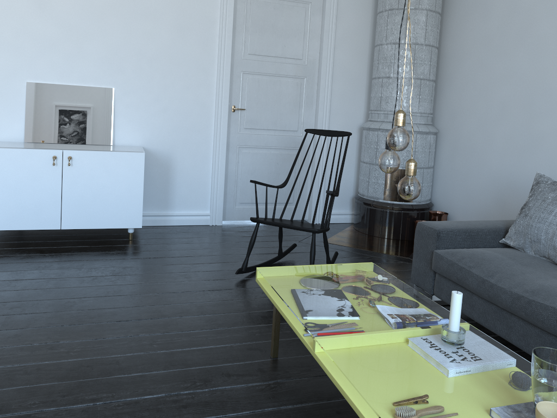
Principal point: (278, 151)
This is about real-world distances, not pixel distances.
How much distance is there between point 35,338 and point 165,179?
2301 millimetres

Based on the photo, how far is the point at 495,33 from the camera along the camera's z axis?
402 centimetres

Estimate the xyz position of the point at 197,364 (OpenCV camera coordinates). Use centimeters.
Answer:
(-35, 93, 208)

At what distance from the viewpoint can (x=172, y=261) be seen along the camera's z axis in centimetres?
345

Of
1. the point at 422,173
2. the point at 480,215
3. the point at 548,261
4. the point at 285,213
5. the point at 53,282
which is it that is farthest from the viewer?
the point at 285,213

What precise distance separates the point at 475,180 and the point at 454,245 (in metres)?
1.48

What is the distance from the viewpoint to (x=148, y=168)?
14.4 feet

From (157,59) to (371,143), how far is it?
214cm

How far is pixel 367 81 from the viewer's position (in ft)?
16.4

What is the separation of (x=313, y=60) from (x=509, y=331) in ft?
10.5

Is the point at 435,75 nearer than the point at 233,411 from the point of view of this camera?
No

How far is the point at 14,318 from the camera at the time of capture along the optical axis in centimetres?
241

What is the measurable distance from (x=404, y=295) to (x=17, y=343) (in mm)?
9293

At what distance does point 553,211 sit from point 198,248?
98.0 inches

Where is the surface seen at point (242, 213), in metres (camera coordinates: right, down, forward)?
(-0.36, 0.61, 4.76)

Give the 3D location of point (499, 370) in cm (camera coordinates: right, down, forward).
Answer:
(449, 445, 975)

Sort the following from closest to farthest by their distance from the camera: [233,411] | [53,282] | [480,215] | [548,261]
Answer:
[233,411] → [548,261] → [53,282] → [480,215]

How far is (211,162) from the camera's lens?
456 cm

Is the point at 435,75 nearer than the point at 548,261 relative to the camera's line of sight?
No

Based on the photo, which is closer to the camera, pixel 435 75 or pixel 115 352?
pixel 115 352

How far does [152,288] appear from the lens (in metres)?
2.93

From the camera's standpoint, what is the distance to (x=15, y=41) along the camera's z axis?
3.95 metres

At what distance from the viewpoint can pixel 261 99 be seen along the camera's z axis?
4.71 meters
